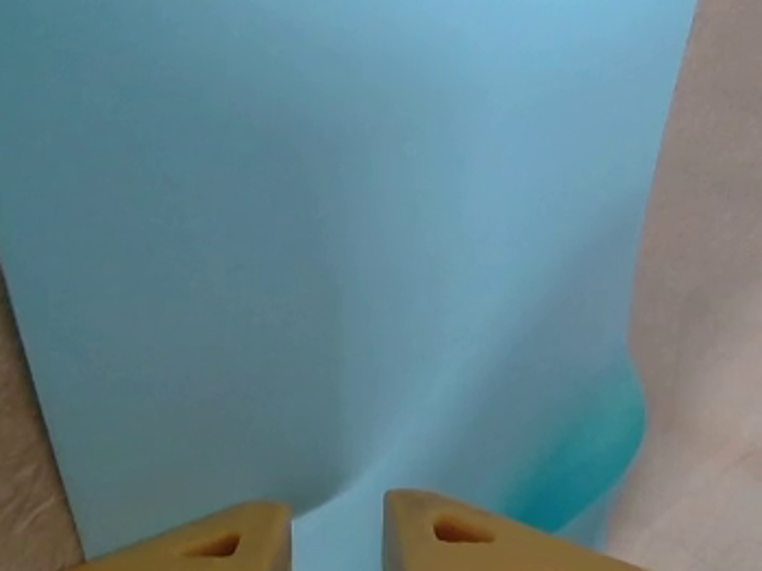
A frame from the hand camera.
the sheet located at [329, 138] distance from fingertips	4.4 cm
